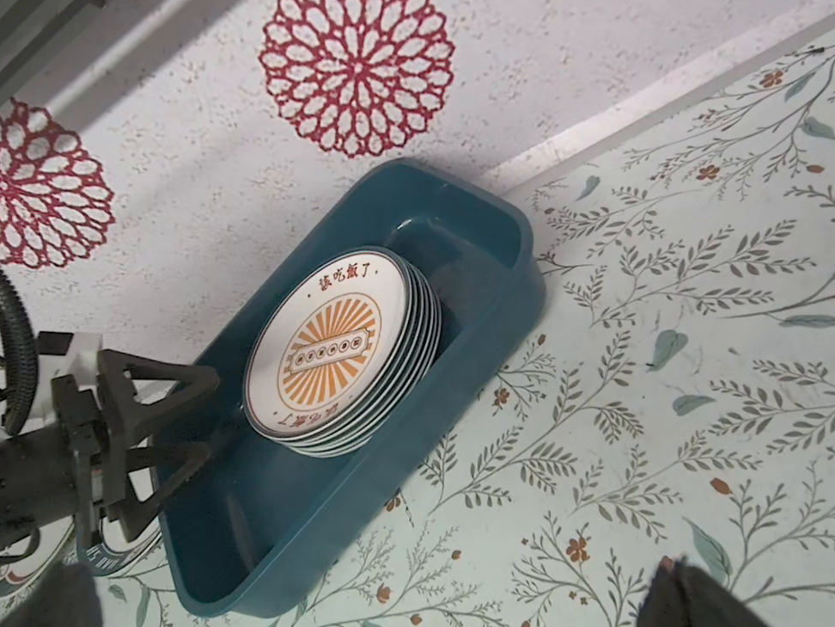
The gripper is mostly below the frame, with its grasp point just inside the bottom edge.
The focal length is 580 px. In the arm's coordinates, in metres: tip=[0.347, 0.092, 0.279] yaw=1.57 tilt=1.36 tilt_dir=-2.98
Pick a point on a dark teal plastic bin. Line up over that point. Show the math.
Dark teal plastic bin: pixel (273, 512)
Going straight down, the gripper lands: below the image
Offset right in the image ≈ -0.287 m
Offset up in the image ≈ 0.199 m
Image right, in the arm's axes = (cos(yaw), sin(yaw)) = (cos(1.57), sin(1.57)) = (0.001, 1.000)
Image up, in the arm's axes = (-sin(yaw), cos(yaw)) = (-1.000, 0.001)
Move = offset right · image right + offset up · image up = -0.287 · (0.001, 1.000) + 0.199 · (-1.000, 0.001) = (-0.199, -0.287) m
Goal = tip + move = (0.347, 0.092) + (-0.199, -0.287) = (0.148, -0.195) m
Length of the move = √((-0.199)² + (-0.287)²) = 0.349 m
Lined up before moving (within 0.02 m)? 0.349 ≥ 0.02, so no
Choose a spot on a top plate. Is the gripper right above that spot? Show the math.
Top plate: pixel (336, 325)
Going straight down, the gripper lands: below the image
Offset right in the image ≈ -0.194 m
Offset up in the image ≈ 0.317 m
Image right, in the arm's axes = (cos(yaw), sin(yaw)) = (cos(1.57), sin(1.57)) = (0.001, 1.000)
Image up, in the arm's axes = (-sin(yaw), cos(yaw)) = (-1.000, 0.001)
Move = offset right · image right + offset up · image up = -0.194 · (0.001, 1.000) + 0.317 · (-1.000, 0.001) = (-0.317, -0.194) m
Goal = tip + move = (0.347, 0.092) + (-0.317, -0.194) = (0.030, -0.102) m
Length of the move = √((-0.317)² + (-0.194)²) = 0.372 m
Lined up (within 0.02 m)? 0.372 ≥ 0.02, so no
